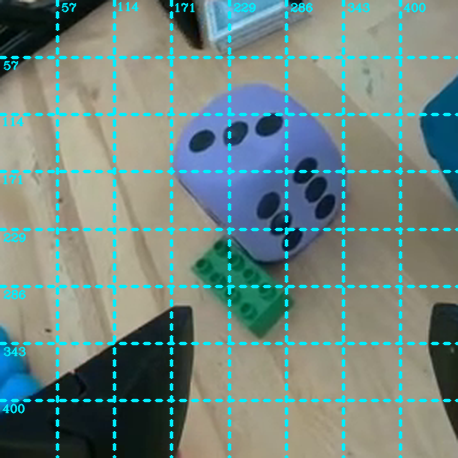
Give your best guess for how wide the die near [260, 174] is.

about 0.105 m

